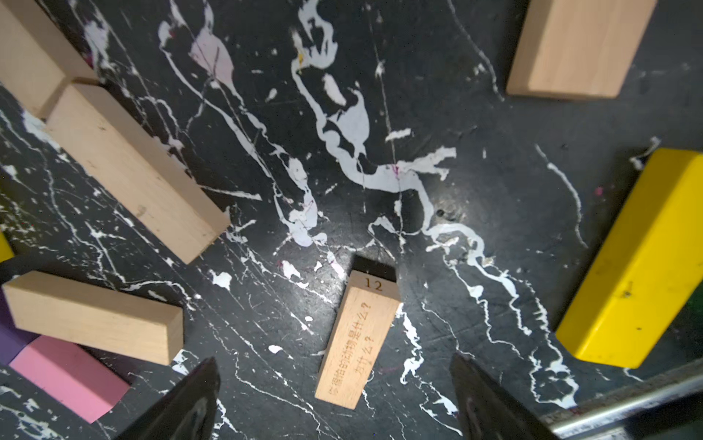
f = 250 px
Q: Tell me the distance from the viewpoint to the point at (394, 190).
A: Roughly 11.3 cm.
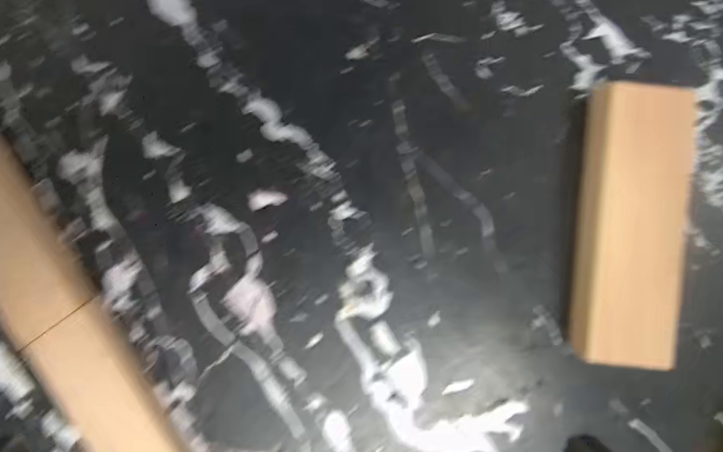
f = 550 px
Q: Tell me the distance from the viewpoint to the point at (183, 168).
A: Roughly 19.6 cm.
